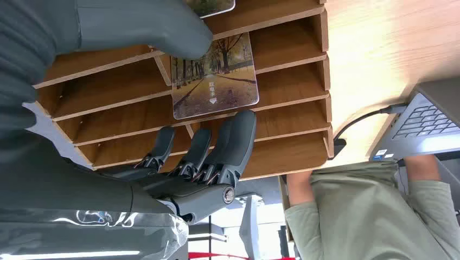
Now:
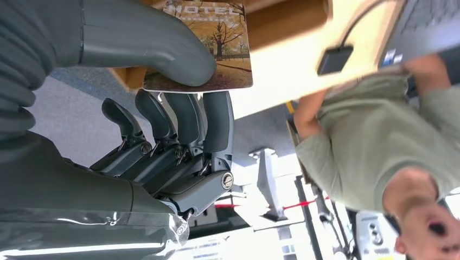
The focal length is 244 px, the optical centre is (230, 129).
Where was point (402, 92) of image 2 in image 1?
[392, 174]
